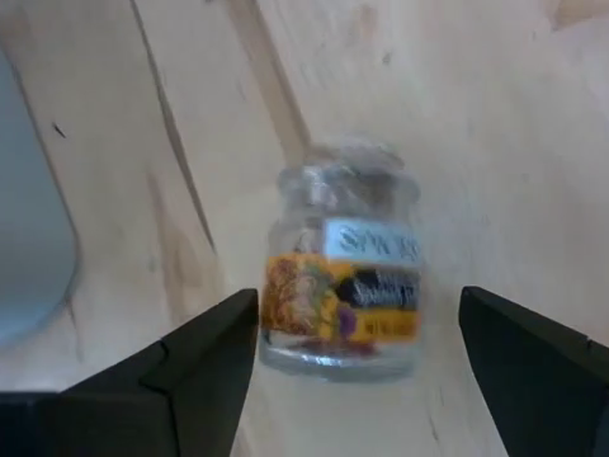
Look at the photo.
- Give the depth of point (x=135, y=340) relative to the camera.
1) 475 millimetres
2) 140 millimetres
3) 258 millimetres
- 2) 140 millimetres
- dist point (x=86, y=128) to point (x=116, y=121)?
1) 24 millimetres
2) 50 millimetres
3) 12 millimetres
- 3) 12 millimetres
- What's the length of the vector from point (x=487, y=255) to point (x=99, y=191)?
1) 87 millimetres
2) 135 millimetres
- 2) 135 millimetres
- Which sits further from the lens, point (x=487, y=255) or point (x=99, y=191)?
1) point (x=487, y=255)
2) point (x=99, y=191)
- 2) point (x=99, y=191)
